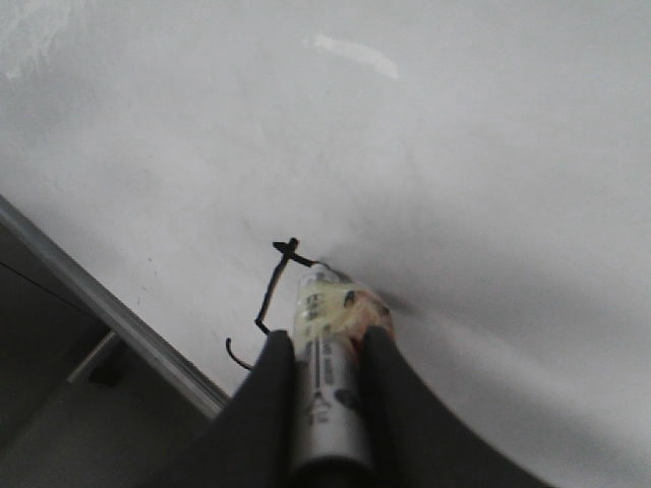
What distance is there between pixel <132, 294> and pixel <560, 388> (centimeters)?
22 cm.
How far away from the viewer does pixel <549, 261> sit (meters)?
0.15 m.
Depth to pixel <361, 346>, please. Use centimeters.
11 cm.
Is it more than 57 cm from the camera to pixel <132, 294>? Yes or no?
No.
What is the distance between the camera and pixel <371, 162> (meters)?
0.18 m.
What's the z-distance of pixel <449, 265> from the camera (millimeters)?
168 mm.
